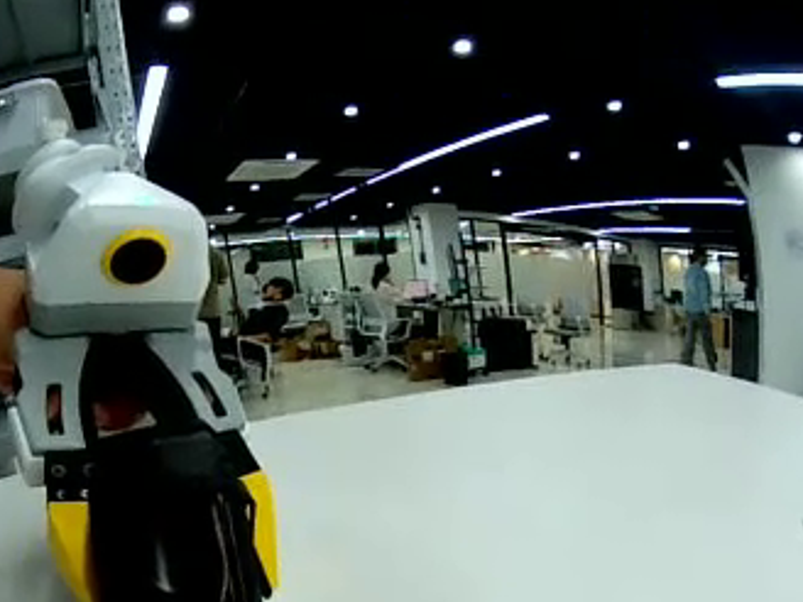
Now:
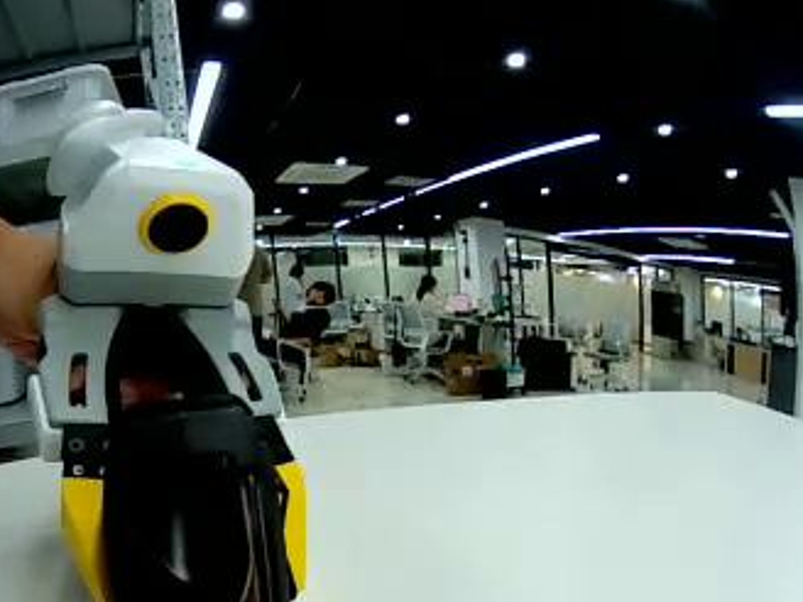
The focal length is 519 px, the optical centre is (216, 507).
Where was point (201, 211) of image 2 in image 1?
[160, 244]
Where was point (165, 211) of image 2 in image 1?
[126, 246]
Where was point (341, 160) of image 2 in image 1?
[291, 155]
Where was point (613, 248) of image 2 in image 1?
[568, 224]
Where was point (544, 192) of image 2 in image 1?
[496, 173]
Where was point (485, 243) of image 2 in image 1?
[439, 228]
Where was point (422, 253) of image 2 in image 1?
[376, 241]
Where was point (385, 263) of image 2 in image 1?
[340, 254]
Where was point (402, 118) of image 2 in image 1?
[350, 110]
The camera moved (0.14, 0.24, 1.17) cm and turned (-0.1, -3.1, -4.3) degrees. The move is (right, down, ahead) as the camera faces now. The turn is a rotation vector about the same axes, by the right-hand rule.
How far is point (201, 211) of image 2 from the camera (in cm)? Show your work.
In image 1: (160, 244)
Lens distortion: too large to triangulate
Depth by eye ~ 16.9 cm
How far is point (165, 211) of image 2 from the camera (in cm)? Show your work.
In image 1: (126, 246)
Lens distortion: too large to triangulate
Depth by eye ~ 16.6 cm
